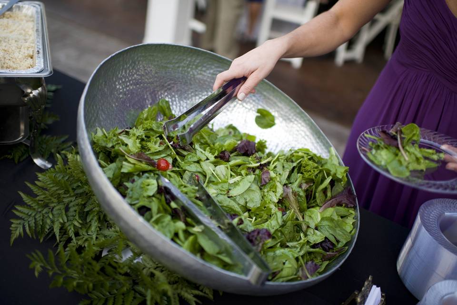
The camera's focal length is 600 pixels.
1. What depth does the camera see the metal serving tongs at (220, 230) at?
90.1 centimetres
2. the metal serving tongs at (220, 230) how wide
4.1 centimetres
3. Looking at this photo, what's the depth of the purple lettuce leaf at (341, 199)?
109.1 centimetres
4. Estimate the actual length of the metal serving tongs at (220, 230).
22.3 centimetres
